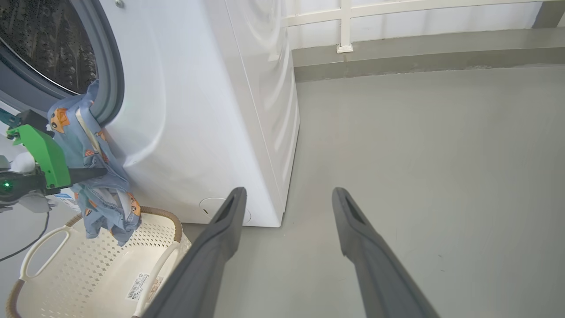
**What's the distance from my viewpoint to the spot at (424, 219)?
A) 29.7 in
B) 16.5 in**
B)

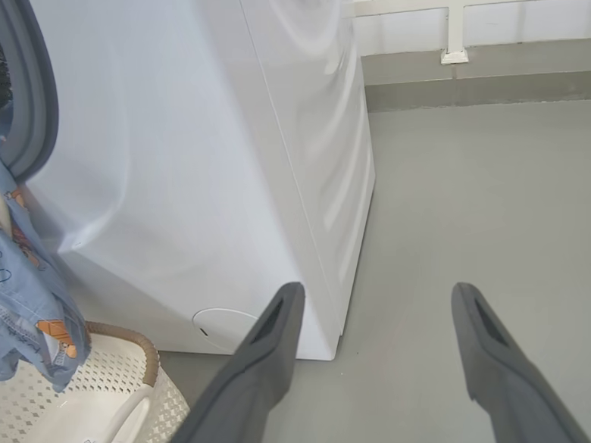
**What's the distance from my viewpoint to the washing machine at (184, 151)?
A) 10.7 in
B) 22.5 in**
A)

